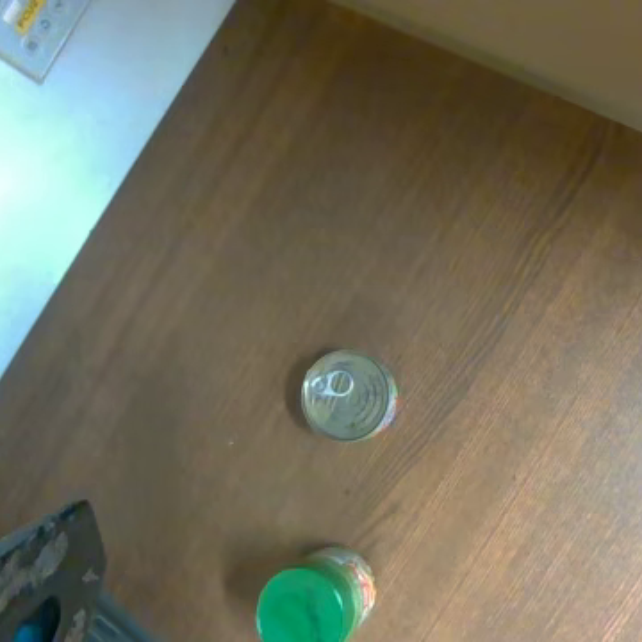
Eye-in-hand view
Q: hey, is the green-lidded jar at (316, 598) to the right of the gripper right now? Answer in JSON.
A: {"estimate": false}
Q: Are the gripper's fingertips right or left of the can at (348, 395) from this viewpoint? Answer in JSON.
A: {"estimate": "right"}
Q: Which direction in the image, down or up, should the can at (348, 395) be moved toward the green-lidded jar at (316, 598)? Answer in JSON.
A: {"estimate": "down"}
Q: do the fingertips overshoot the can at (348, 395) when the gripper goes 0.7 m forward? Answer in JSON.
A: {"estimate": true}
